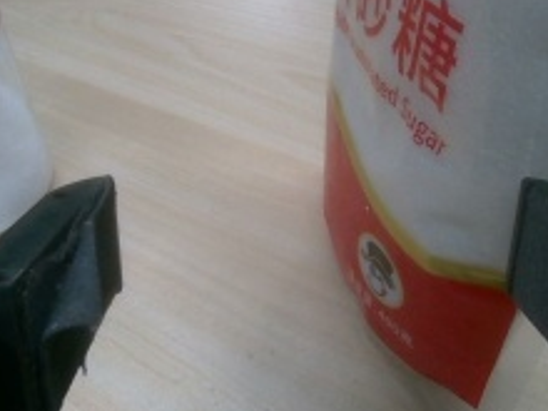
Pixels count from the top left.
(1) Depth of the surface at (95, 183) from the viewer? Give it in cm.
Solution: ~9.3 centimeters.
(2) Depth of the surface at (511, 155) from the viewer? Give it in cm.
Solution: ~8.7 centimeters.
(3) Depth of the surface at (357, 227) from the viewer? Give it in cm.
Solution: ~16.4 centimeters.
(4) Depth of the surface at (419, 305) from the viewer? Give it in cm.
Solution: ~14.5 centimeters.
(5) Depth of the surface at (135, 250) from the viewer? Give it in cm.
Solution: ~21.7 centimeters.
